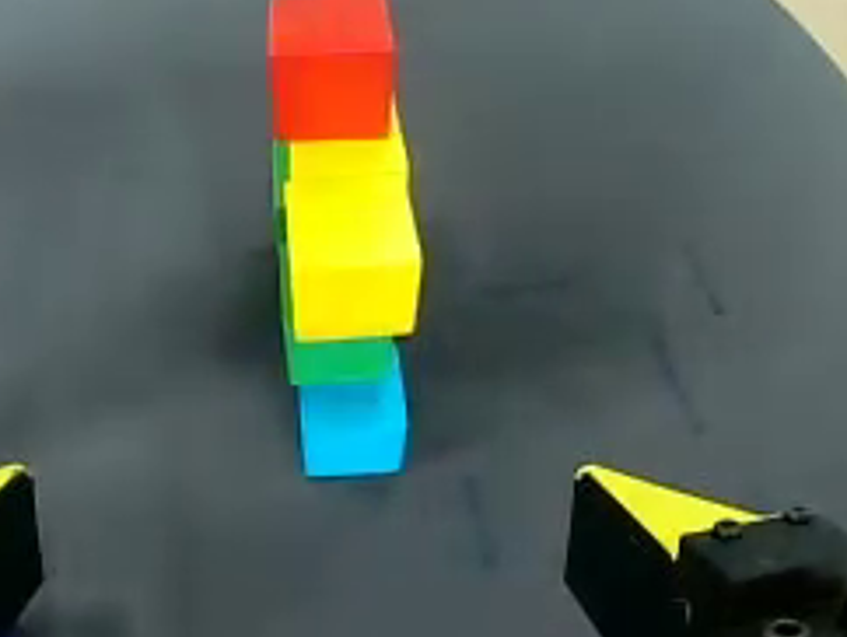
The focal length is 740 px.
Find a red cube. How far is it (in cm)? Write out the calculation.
Position in the image: (327, 36)
Endpoints: (271, 64), (393, 64)
Span in the image = 393 - 271 = 122 px
True span ≈ 3.0 cm
Depth = focal length × true span / span in the image = 740 × 3.0 / 122 = 18.2 cm
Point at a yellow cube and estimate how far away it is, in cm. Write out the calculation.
Position in the image: (351, 229)
Endpoints: (350, 180), (359, 337)
Span in the image = √((359 - 350)² + (337 - 180)²) = 157 px
True span ≈ 3.9 cm
Depth = focal length × true span / span in the image = 740 × 3.9 / 157 = 18.4 cm
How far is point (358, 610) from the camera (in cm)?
19.0
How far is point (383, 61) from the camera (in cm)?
17.8
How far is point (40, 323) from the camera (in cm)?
26.3
